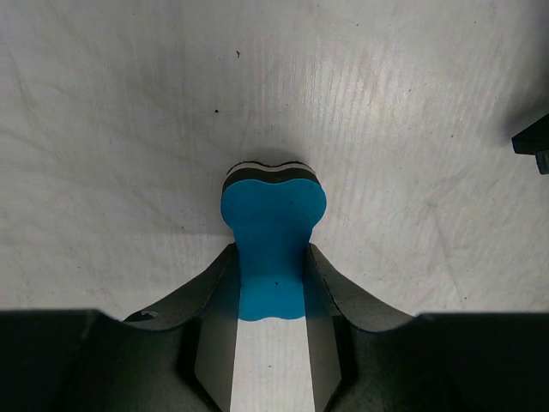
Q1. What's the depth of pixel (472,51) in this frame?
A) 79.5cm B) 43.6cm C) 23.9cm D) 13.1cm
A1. D

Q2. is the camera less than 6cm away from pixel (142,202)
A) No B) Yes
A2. A

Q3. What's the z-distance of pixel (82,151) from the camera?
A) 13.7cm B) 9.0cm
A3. A

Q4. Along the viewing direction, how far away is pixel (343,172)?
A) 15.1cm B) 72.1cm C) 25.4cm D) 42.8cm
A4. A

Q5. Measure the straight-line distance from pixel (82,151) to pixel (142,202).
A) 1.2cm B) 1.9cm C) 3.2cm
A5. C

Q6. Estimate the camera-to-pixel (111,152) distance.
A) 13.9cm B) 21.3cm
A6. A

